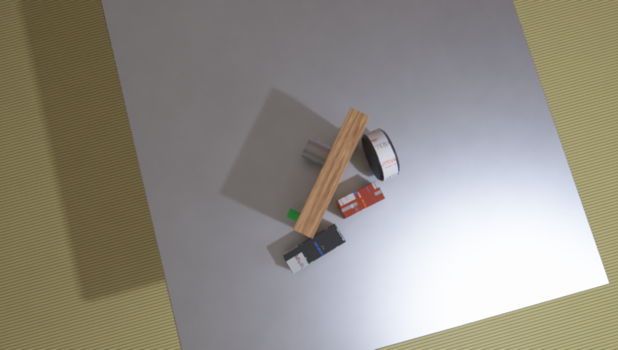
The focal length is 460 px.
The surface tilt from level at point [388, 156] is 15 deg.
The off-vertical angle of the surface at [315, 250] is 90 deg.
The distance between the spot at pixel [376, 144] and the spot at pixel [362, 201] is 9.9 cm.
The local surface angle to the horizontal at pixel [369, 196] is 0 deg.
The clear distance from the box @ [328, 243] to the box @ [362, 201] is 1.9 cm.
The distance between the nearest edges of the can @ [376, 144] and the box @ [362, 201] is 0.6 cm.
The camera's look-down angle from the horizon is 83 deg.
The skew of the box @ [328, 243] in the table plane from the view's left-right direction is 31 deg.
